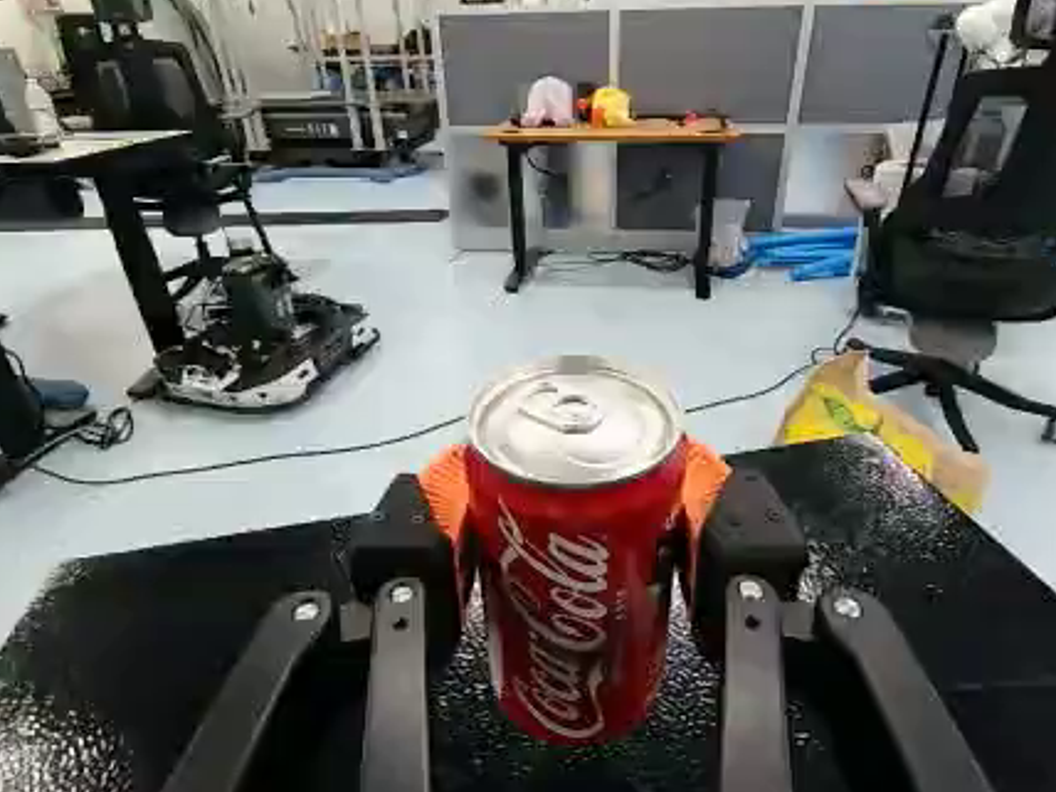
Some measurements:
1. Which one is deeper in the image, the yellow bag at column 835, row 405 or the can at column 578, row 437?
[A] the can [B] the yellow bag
B
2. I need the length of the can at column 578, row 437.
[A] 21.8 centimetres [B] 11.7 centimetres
B
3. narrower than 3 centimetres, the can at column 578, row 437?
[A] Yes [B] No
B
